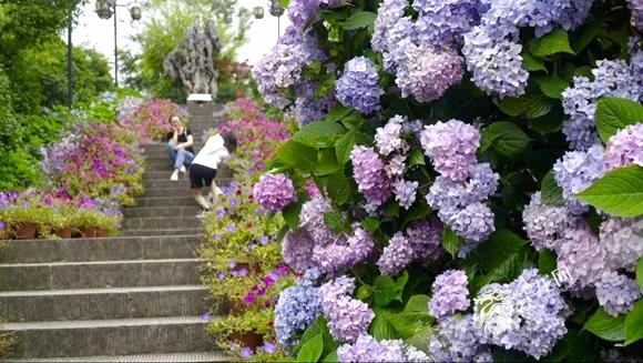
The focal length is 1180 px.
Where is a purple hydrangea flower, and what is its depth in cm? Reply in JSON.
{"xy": [427, 72], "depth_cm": 232.9}
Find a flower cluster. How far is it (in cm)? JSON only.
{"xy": [344, 310], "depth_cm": 238.9}
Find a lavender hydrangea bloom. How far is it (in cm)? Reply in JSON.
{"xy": [522, 314], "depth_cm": 222.1}
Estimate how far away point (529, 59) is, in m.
2.289
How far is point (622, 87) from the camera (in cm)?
224.4
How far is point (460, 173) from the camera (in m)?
2.305
